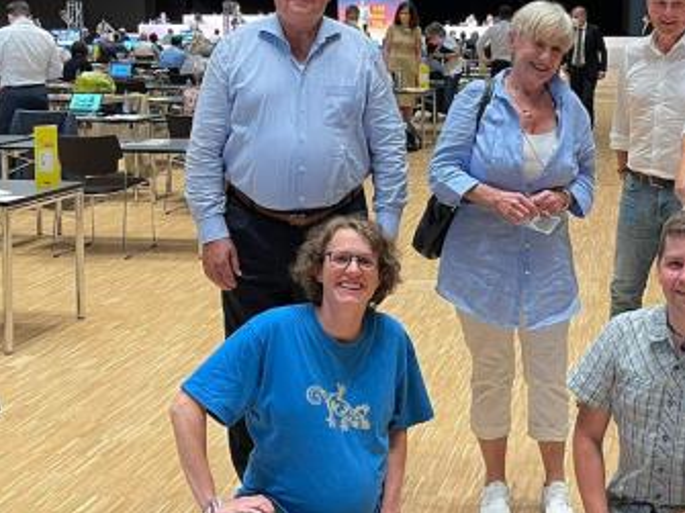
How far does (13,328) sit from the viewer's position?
21.6 ft

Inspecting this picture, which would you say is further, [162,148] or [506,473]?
[162,148]

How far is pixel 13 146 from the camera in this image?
355 inches

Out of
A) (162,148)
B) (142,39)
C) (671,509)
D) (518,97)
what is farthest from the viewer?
(142,39)

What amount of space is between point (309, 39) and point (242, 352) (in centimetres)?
94

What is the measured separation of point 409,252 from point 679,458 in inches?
235

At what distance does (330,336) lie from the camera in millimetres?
3086

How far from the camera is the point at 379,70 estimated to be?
364cm

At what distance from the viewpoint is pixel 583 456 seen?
9.73 feet

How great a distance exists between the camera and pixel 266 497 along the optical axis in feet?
10.1

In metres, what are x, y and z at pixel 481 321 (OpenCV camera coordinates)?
(0.40, 0.19, 3.84)

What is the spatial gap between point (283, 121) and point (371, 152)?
0.30 m

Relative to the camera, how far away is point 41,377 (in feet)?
19.4

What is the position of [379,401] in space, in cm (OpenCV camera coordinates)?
(9, 33, 310)

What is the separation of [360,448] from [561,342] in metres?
0.99

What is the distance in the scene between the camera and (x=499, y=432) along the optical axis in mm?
3978

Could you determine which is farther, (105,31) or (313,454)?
(105,31)

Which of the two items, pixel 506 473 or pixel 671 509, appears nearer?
pixel 671 509

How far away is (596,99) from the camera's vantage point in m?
19.2

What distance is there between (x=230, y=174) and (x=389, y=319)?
0.65 metres

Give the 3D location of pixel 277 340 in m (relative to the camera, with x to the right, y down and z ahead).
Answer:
(-0.14, 0.19, 3.05)

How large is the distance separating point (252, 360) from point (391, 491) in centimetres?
45

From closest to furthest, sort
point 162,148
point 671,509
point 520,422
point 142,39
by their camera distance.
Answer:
point 671,509
point 520,422
point 162,148
point 142,39
